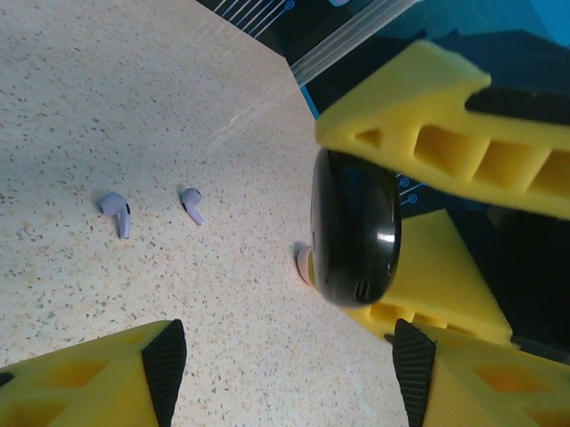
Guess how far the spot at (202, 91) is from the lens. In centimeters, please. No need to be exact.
41 cm.
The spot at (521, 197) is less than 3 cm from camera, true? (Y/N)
N.
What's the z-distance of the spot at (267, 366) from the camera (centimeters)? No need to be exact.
29 cm.
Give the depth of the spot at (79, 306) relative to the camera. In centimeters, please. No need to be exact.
20 cm.
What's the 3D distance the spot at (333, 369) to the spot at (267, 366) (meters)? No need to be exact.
0.11 m.
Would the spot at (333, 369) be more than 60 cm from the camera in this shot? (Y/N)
N.
